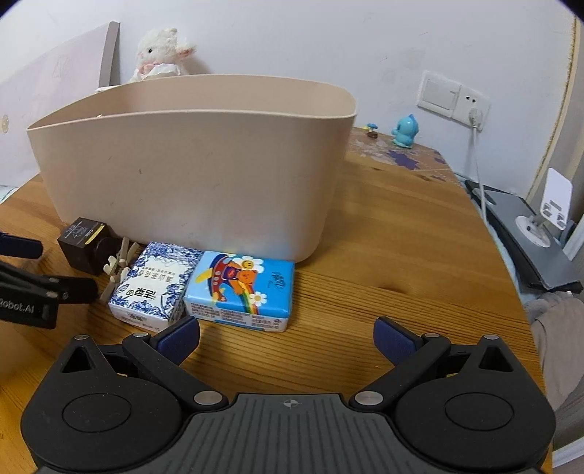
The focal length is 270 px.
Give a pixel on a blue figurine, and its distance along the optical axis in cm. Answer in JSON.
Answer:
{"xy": [403, 131], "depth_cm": 47.5}

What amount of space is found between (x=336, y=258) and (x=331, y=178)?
0.09m

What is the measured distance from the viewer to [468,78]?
409 mm

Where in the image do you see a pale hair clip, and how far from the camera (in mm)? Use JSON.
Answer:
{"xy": [119, 264], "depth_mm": 175}

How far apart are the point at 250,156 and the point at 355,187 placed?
22.1 centimetres

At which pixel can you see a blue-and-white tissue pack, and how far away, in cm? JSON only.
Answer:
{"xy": [155, 284], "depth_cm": 15.8}

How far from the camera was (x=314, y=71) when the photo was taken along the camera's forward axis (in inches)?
19.39

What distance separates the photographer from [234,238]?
181 mm

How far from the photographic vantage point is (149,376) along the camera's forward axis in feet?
0.22

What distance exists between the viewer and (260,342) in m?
0.16

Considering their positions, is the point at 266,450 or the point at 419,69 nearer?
the point at 266,450

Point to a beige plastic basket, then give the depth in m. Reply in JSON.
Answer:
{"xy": [190, 164], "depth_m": 0.141}

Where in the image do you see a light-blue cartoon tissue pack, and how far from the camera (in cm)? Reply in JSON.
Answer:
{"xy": [242, 287], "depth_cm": 16.6}

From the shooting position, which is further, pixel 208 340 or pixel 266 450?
pixel 208 340

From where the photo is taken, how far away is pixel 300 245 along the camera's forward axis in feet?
0.62

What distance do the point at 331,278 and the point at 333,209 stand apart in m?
0.10

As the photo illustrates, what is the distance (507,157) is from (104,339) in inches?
32.08

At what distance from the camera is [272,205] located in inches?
6.28

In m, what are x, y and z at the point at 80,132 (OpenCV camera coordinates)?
(-0.139, -0.081, 0.125)

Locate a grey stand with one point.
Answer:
(537,233)

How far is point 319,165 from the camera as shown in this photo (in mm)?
145

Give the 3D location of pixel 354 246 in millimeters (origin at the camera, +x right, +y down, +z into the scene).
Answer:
(57, -9, 243)
